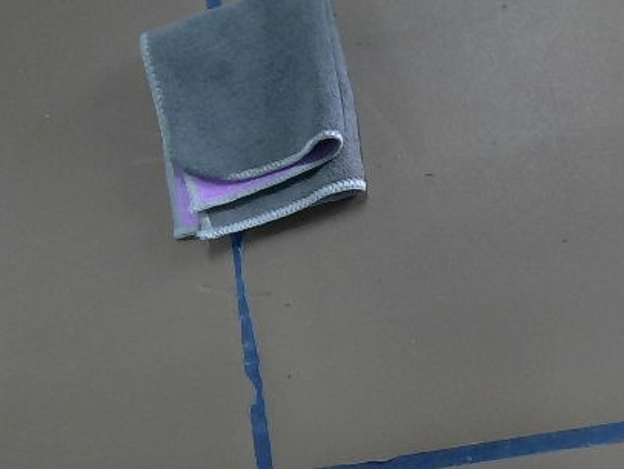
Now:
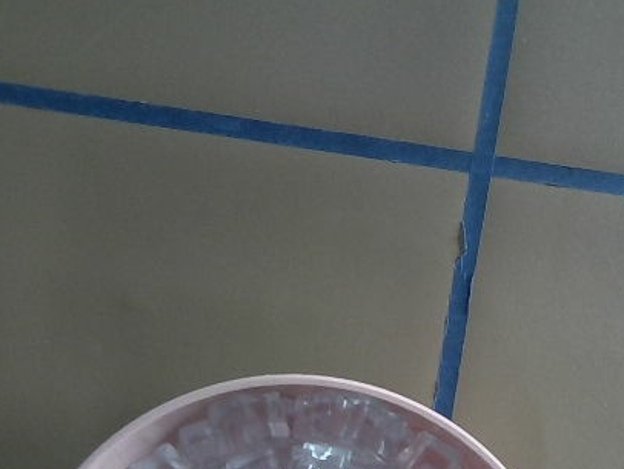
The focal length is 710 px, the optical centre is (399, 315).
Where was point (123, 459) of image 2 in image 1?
out of view
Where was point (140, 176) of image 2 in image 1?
out of view
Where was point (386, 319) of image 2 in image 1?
out of view
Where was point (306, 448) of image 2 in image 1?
out of view
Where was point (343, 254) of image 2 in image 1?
out of view
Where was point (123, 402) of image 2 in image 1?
out of view
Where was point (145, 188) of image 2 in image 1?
out of view
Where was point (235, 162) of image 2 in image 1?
out of view
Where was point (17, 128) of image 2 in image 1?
[605, 465]
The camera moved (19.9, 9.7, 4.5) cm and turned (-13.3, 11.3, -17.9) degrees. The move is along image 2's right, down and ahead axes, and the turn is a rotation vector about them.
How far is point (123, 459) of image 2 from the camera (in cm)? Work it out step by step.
Match in image 1: out of view, so can't triangulate
Estimated depth ≈ 27.1 cm
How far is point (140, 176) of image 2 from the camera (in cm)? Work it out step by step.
Match in image 1: out of view, so can't triangulate
Estimated depth ≈ 34.1 cm
